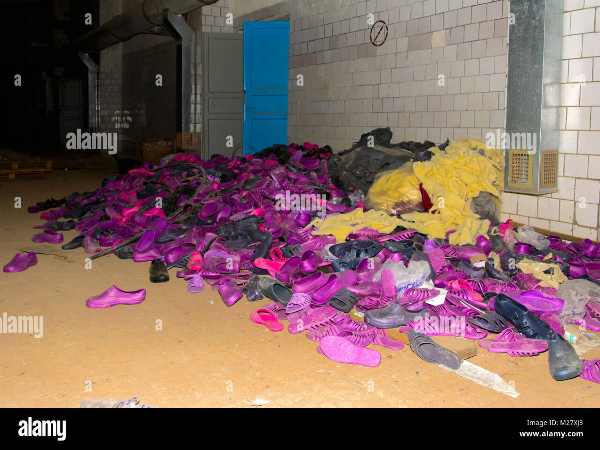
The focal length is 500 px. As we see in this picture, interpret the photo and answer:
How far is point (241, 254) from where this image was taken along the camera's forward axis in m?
3.82

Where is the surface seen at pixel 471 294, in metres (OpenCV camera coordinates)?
(1.08, 0.44, 3.15)

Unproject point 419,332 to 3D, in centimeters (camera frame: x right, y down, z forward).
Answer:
(62, 56, 260)

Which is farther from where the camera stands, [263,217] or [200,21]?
[200,21]

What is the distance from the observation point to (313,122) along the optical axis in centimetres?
809

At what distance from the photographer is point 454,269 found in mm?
3418

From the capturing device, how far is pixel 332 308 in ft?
9.52

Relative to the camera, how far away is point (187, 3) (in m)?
8.35

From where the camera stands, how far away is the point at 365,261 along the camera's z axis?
336 centimetres

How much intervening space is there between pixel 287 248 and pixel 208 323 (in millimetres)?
1094

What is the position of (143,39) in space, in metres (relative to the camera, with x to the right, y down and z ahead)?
(-4.18, -4.97, 13.40)

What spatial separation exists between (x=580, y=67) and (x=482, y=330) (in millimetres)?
2947

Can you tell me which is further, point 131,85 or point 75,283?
point 131,85

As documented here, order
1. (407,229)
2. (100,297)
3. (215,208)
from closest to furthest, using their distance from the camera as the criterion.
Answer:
(100,297)
(407,229)
(215,208)

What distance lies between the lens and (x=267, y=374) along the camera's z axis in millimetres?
2281

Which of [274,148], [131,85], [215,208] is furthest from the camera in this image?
[131,85]

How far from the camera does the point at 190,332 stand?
9.09 ft

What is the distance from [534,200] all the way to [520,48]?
1430mm

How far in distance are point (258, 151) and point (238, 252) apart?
5372 mm

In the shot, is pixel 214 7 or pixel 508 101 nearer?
pixel 508 101

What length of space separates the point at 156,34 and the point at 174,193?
7.27m

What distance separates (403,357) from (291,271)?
1.10m

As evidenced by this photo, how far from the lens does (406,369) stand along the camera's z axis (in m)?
2.35
